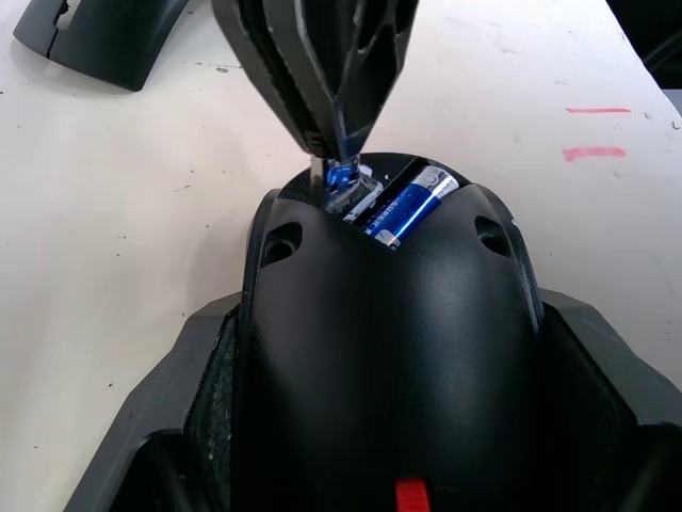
What's the z-distance of pixel (651, 83) from the camera, in centimetres? Roughly is fine. 16 cm
What's the z-distance of the battery at (405, 208) from the camera, in centimetres? Roughly is fine. 9 cm
What's the z-distance of pixel (58, 322) from the camera, in centimetres? Roughly is fine. 10 cm
What's the z-distance of pixel (568, 388) from the camera, in centimetres? Roughly is fine. 7 cm
What's the z-distance of pixel (338, 196) from the camera, in centimetres? Roughly is fine. 9 cm
What's the z-distance of pixel (441, 190) from the camera, in centimetres? Roughly is fine. 9 cm
camera to pixel (246, 299) distance pls
Report lengths in centimetres. Roughly is fine. 8 cm
Can you measure pixel (338, 196) to pixel (441, 190), in centimetres? Roughly is fine. 2 cm
